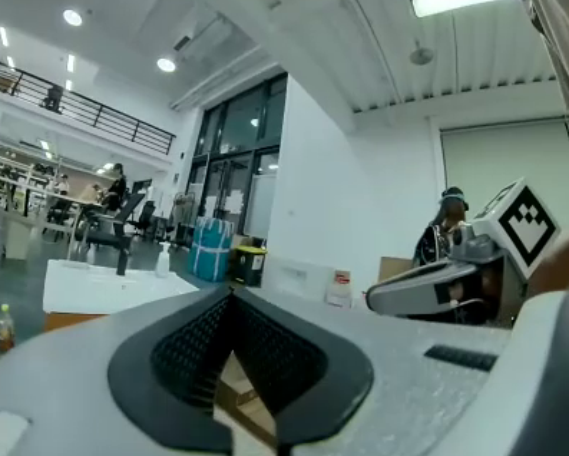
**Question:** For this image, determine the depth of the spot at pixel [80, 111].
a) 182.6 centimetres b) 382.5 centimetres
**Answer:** b) 382.5 centimetres

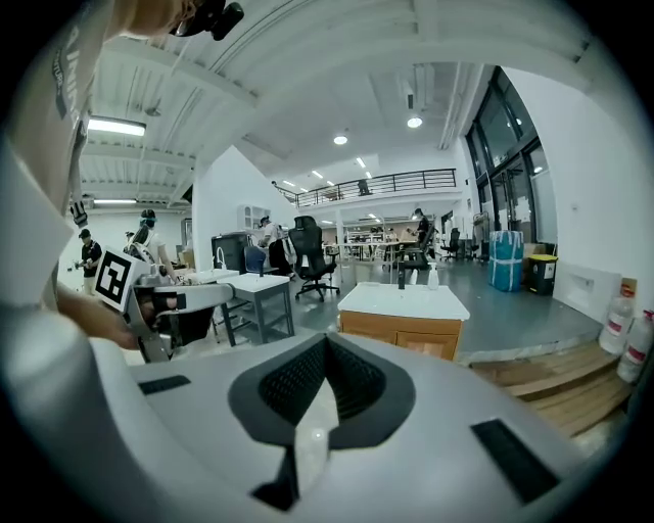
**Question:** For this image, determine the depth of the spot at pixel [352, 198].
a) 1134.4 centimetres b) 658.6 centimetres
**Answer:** b) 658.6 centimetres

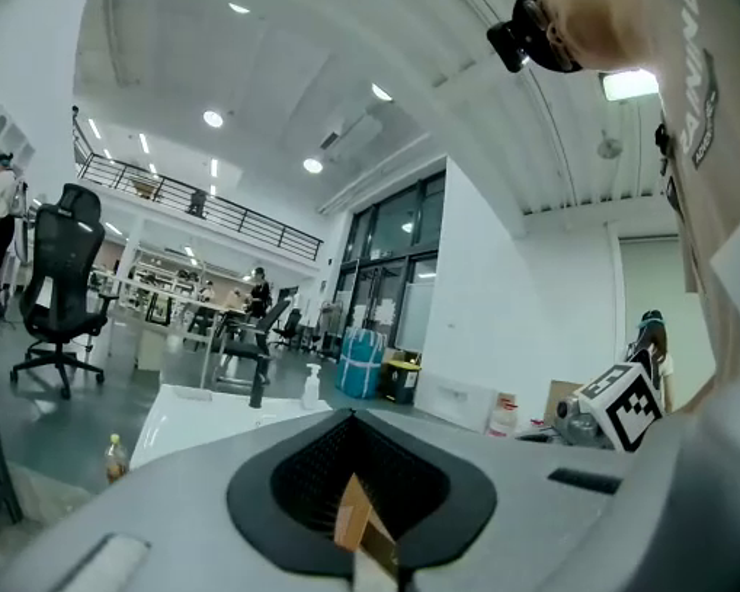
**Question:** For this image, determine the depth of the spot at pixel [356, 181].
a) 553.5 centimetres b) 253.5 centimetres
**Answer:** a) 553.5 centimetres

